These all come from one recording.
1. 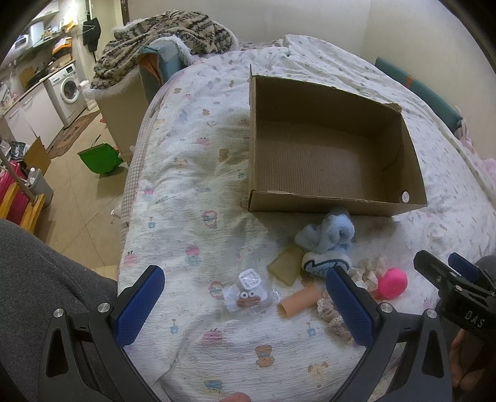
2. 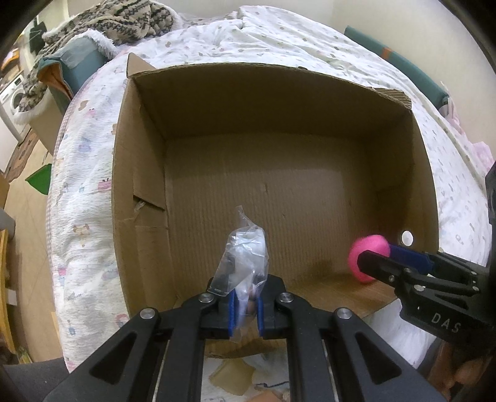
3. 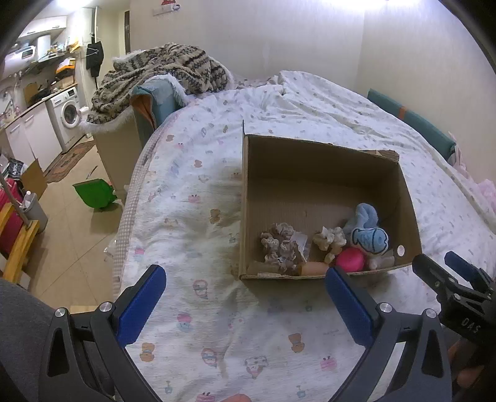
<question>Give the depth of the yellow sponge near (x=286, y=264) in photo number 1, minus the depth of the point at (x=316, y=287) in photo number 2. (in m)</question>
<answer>0.06 m</answer>
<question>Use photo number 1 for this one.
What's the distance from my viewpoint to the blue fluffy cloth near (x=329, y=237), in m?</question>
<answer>0.20 m</answer>
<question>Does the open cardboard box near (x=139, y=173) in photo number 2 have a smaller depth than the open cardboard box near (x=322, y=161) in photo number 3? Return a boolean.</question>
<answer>true</answer>
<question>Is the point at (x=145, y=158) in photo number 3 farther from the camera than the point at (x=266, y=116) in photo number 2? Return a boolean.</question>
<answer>true</answer>
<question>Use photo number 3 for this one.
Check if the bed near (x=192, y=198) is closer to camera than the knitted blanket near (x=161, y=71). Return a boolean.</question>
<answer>true</answer>
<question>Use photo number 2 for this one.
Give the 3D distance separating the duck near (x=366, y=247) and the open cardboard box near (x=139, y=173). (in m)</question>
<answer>0.20 m</answer>
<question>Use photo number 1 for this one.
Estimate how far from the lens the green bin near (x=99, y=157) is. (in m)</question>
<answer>0.83 m</answer>
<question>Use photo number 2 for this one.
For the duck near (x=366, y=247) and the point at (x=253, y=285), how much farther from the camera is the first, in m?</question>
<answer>0.06 m</answer>
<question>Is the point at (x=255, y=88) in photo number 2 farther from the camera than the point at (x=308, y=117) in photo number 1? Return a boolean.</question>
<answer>false</answer>
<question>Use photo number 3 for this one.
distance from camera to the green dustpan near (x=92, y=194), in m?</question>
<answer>0.84 m</answer>
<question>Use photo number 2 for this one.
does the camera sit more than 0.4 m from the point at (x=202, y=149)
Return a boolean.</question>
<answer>false</answer>
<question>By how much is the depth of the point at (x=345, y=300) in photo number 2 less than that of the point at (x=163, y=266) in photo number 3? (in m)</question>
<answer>0.12 m</answer>
